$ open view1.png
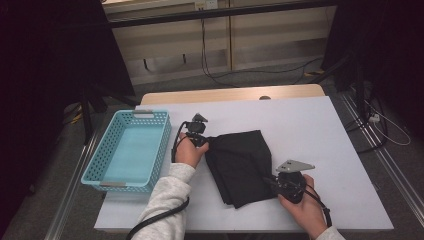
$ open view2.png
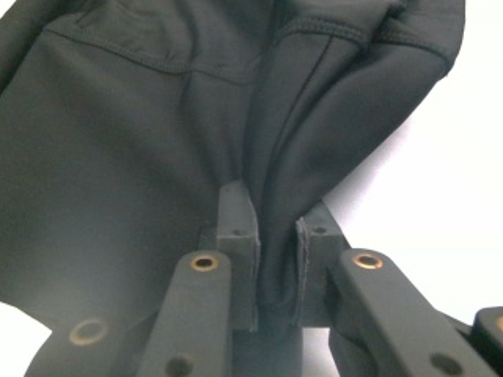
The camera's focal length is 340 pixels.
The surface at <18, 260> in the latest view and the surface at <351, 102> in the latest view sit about 15.5cm from each other.
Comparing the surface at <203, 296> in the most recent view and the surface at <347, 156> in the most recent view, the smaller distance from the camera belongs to the surface at <203, 296> in the most recent view.
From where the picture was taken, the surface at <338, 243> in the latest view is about 7.8cm away.
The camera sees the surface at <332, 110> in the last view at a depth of 10.1cm.
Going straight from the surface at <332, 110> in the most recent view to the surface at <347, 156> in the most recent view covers 1.4cm.
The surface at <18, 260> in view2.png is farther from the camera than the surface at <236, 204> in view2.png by 5.8cm.
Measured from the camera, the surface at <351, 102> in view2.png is 10.2cm away.
